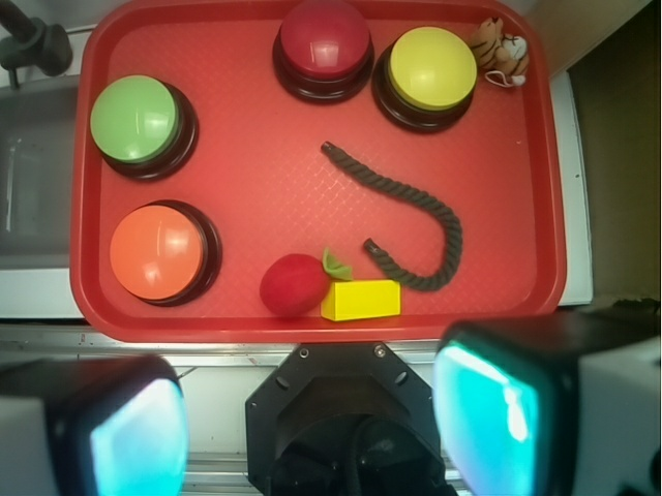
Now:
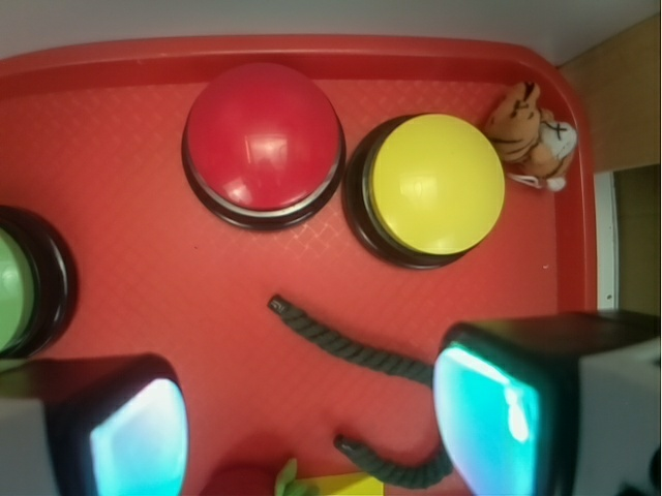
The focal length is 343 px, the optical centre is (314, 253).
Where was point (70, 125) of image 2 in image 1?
[202, 41]
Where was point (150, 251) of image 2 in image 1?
[247, 115]
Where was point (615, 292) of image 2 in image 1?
[582, 173]
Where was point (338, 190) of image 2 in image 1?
[369, 83]
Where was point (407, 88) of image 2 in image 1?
[415, 25]
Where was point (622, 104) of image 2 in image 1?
[558, 25]
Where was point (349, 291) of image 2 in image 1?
[376, 146]
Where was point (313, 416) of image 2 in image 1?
[350, 230]
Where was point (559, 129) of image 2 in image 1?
[513, 39]
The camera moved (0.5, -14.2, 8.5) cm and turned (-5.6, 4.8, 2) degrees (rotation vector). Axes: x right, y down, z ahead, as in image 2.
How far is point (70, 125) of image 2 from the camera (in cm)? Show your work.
In image 1: (202, 41)
Lens distortion: too large to triangulate
Estimated depth ≈ 18.0 cm
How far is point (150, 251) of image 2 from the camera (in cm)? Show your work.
In image 1: (247, 115)
Lens distortion: small
With the camera's turn undone = (247, 115) rotated by (5.6, -4.8, -2) degrees = (207, 74)
Parallax in y = 74 - 251 = -177 px
Pixels from centre = 74 - 253 = -179 px
Depth = (focal length · move down - pixels from centre · move ahead) / parallax = (343 · (-14.2) - (-179) · 8.5) / (-177) = (-4870.6 - (-1521.5)) / (-177) = -3349.1 / (-177) = 18.9 cm
